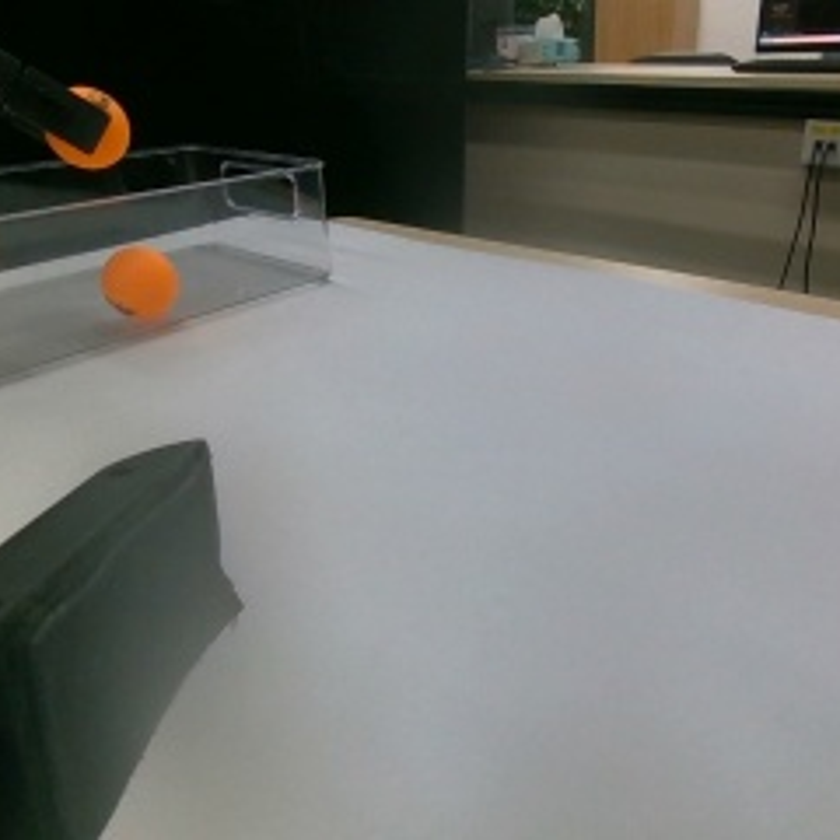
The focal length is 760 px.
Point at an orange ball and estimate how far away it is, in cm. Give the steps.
Position in the image: (141, 278)
Endpoints: (140, 246), (140, 316)
Size in pixels = 316 - 246 = 70 px
Physical size ≈ 3.7 cm
Distance = focal length · physical size / size in pixels = 760 · 3.7 / 70 = 40.2 cm
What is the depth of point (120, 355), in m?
0.403
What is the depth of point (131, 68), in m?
0.943
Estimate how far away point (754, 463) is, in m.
0.290
